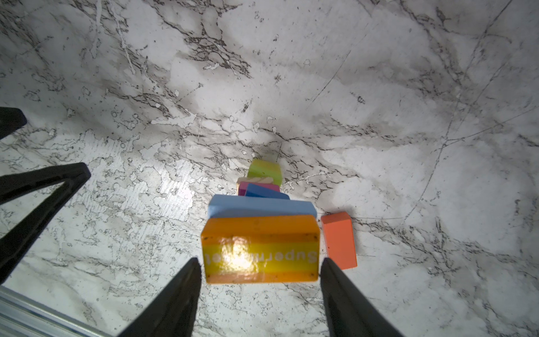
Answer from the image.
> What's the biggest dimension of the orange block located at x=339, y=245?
6.3 cm
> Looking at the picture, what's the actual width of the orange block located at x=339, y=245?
3.1 cm
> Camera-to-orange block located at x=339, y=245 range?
21.0 cm
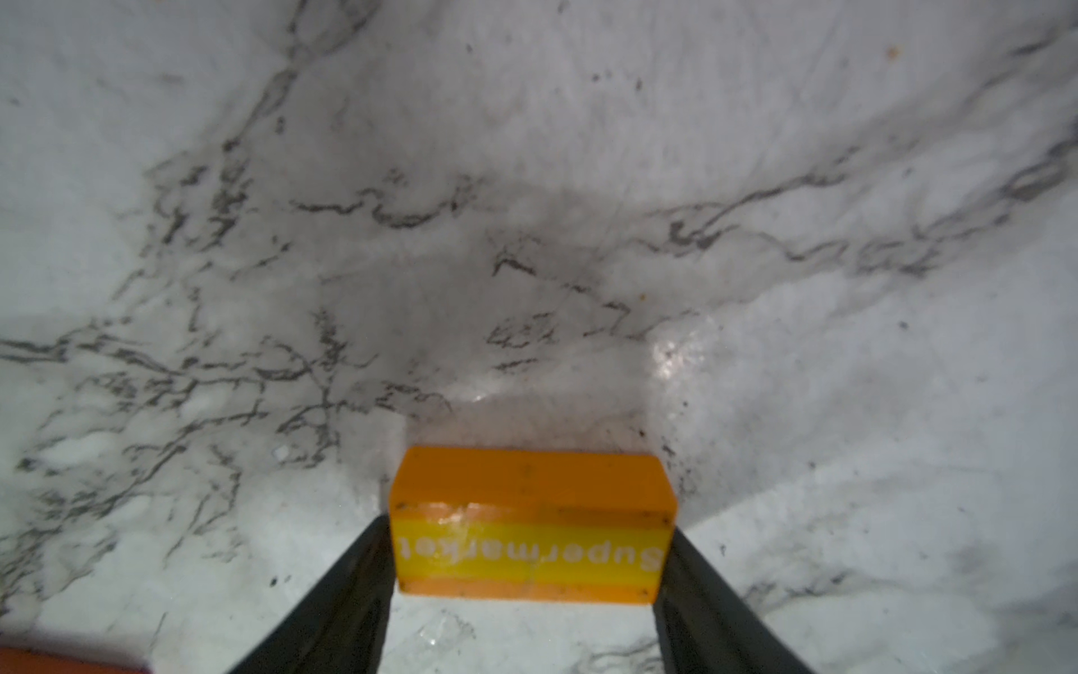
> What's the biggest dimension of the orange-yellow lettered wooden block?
5.7 cm
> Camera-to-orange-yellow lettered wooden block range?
7.4 cm
